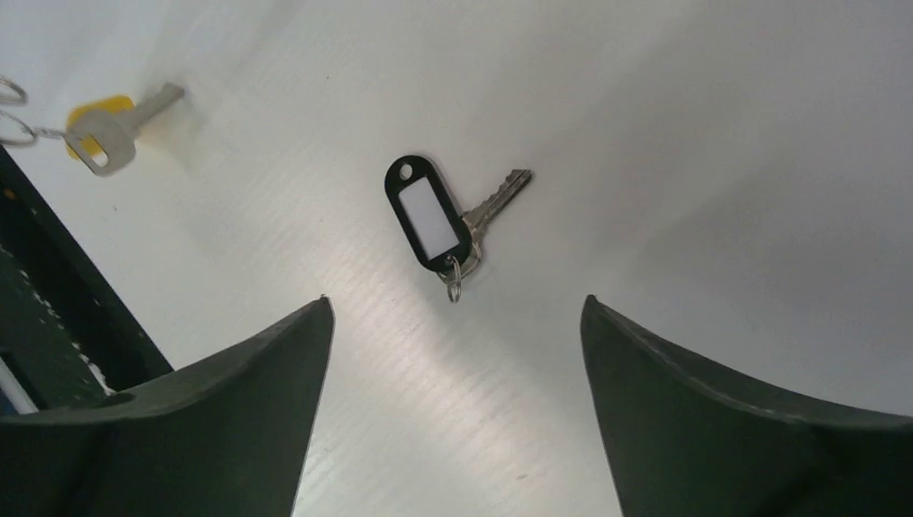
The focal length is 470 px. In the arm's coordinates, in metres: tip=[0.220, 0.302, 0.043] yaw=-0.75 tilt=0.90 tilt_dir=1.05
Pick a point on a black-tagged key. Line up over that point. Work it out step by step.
Black-tagged key: at (438, 236)
Spot straight below the gripper: (479, 299)
Error right in the image ≈ -0.016 m
Error up in the image ≈ 0.025 m
Image right, in the arm's axes = (cos(yaw), sin(yaw)) = (cos(-0.75), sin(-0.75)) = (0.732, -0.682)
Image up, in the arm's axes = (-sin(yaw), cos(yaw)) = (0.682, 0.732)
Move = error right × image right + error up × image up = -0.016 × (0.732, -0.682) + 0.025 × (0.682, 0.732) = (0.005, 0.029) m
Target = tip + move = (0.220, 0.302) + (0.005, 0.029) = (0.225, 0.331) m
Distance to move = √(0.005² + 0.029²) = 0.029 m
Lined up before moving (within 0.02 m)? 0.029 ≥ 0.02, so no
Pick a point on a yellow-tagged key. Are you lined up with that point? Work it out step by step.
Yellow-tagged key: at (118, 102)
Spot straight below the gripper: (479, 299)
Error right in the image ≈ -0.163 m
Error up in the image ≈ 0.085 m
Image right, in the arm's axes = (cos(yaw), sin(yaw)) = (cos(-0.75), sin(-0.75)) = (0.732, -0.682)
Image up, in the arm's axes = (-sin(yaw), cos(yaw)) = (0.682, 0.732)
Move = error right × image right + error up × image up = -0.163 × (0.732, -0.682) + 0.085 × (0.682, 0.732) = (-0.061, 0.173) m
Target = tip + move = (0.220, 0.302) + (-0.061, 0.173) = (0.159, 0.475) m
Distance to move = √((-0.061)² + 0.173²) = 0.183 m
Lined up (within 0.02 m)? 0.183 ≥ 0.02, so no
